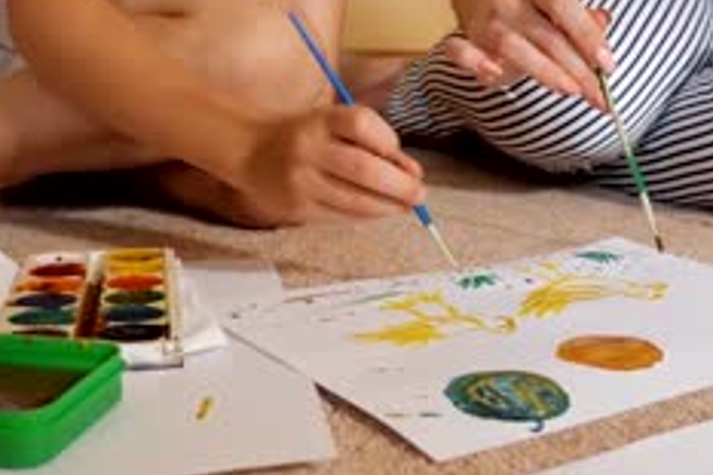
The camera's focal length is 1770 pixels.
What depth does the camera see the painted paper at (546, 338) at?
873 mm
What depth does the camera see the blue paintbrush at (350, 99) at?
987 mm
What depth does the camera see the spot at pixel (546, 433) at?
772 mm
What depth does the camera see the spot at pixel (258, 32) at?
1118 mm
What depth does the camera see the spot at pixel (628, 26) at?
1244 mm
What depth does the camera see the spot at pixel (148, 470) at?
735 mm
